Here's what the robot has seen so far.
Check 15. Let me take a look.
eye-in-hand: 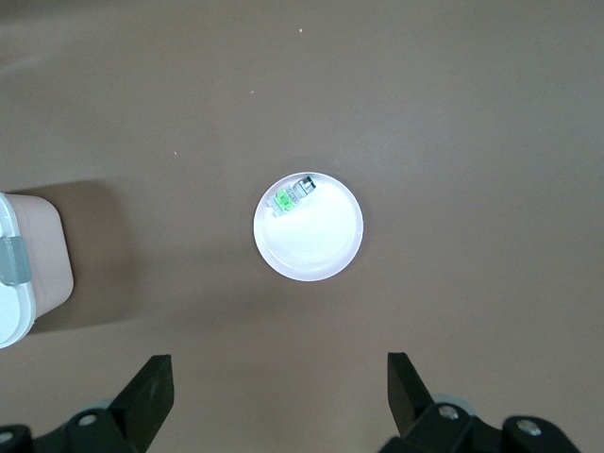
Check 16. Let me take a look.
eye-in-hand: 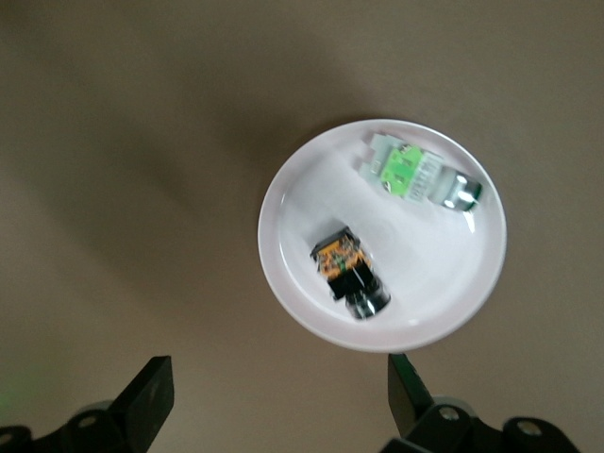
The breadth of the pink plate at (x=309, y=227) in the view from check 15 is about 18.4 cm.
